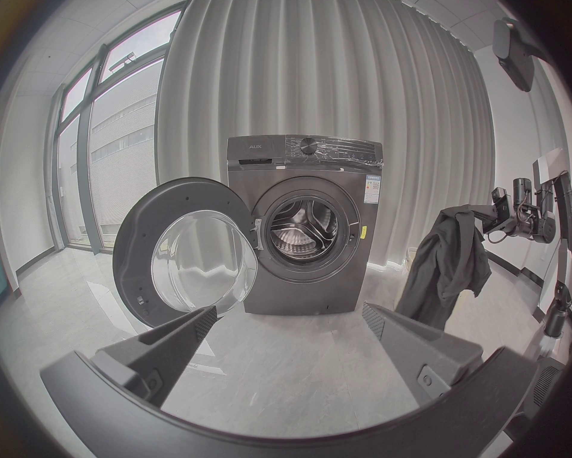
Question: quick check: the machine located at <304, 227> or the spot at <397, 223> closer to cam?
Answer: The machine located at <304, 227>.

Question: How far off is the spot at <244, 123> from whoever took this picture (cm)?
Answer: Roughly 80.5 cm.

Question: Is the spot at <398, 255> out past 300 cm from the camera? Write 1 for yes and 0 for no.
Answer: 0

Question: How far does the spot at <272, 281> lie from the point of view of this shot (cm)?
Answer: Roughly 67.7 cm.

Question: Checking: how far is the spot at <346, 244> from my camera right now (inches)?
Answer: Roughly 24.4 in.

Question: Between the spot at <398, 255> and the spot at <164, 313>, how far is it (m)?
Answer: Roughly 1.520 m.

